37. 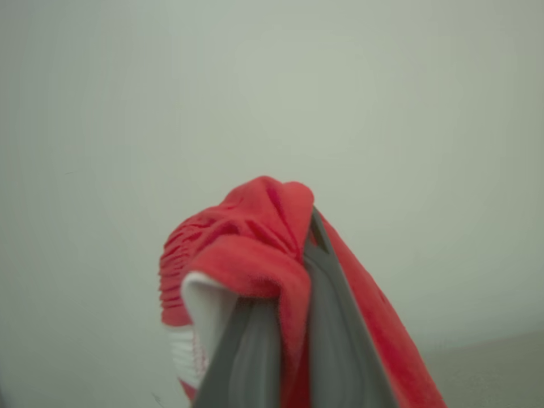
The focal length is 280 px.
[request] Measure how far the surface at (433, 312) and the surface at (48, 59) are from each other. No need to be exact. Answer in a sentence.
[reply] My estimate is 51 in.
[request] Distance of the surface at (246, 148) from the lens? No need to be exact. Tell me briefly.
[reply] Depth: 30 in.
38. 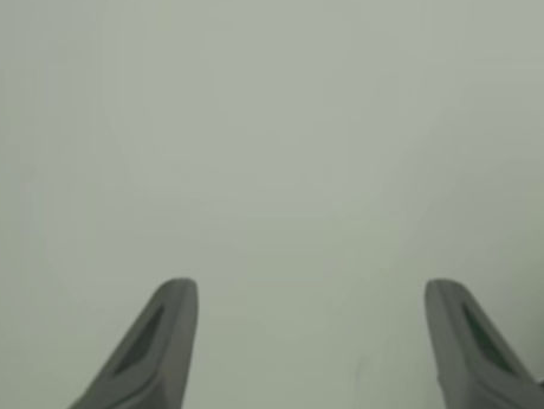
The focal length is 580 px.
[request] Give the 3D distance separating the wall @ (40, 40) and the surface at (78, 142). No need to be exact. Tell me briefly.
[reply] Close to 4 in.
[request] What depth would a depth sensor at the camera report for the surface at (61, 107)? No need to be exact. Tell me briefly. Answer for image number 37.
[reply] Close to 31 in.
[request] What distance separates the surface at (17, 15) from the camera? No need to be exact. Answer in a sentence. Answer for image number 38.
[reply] That's 21 in.
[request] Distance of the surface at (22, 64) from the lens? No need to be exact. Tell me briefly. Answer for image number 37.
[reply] Looks like 31 in.
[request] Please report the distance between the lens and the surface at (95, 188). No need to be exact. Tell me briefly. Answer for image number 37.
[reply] Depth: 31 in.
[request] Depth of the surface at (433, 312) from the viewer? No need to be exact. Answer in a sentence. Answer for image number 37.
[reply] It's about 31 in away.
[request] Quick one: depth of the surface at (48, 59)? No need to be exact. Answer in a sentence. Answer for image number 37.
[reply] The surface at (48, 59) sits about 30 in away.
